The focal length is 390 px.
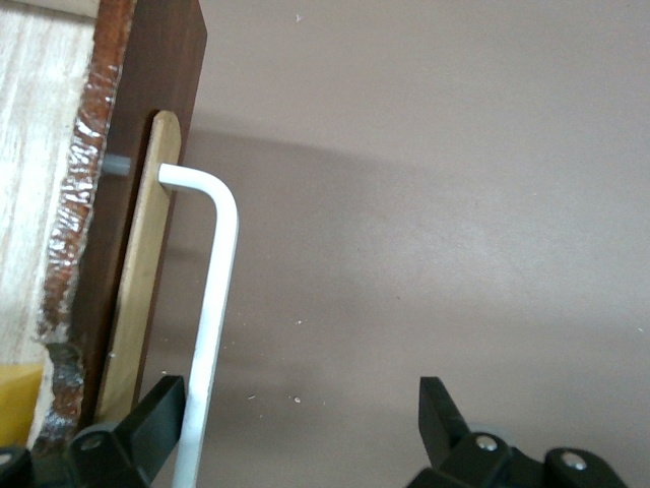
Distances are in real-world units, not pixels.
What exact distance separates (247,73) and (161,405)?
0.840ft

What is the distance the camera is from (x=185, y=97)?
0.574 feet

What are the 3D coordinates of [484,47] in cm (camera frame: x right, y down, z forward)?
(12.9, -16.5, 32.1)

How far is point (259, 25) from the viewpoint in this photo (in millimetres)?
310

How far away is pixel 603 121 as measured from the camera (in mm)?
321

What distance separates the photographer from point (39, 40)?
0.177 metres

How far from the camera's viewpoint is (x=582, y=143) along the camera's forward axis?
0.318 meters

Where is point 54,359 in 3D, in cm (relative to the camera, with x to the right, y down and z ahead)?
(-8.1, 3.3, 11.5)

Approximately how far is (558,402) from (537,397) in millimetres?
16

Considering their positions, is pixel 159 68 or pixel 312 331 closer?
pixel 159 68

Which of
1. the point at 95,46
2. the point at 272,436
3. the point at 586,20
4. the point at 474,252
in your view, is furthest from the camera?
the point at 586,20

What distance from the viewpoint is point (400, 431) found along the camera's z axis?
11.23 inches

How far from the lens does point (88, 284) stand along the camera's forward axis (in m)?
0.111

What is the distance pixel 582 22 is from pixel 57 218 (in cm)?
40.7

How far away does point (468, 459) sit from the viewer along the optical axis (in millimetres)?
100

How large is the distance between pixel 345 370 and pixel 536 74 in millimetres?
284

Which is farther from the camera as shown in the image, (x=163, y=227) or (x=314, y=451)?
(x=314, y=451)

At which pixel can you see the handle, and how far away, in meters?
(208,334), 0.141 meters
